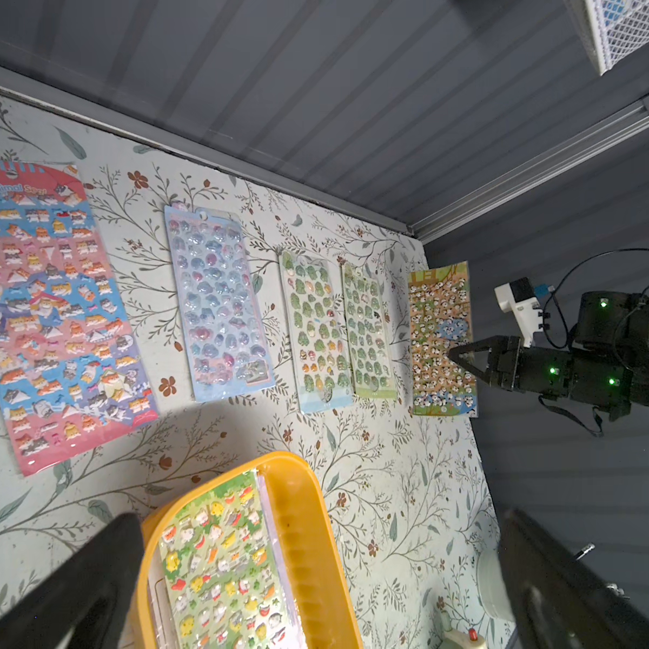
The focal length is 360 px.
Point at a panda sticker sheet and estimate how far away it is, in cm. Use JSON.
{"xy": [441, 315], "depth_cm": 56.5}
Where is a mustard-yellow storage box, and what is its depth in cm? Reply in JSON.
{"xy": [304, 532], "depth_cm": 33.3}
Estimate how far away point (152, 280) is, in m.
0.342
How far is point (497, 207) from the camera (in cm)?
73.3
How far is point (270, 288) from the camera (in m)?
0.446
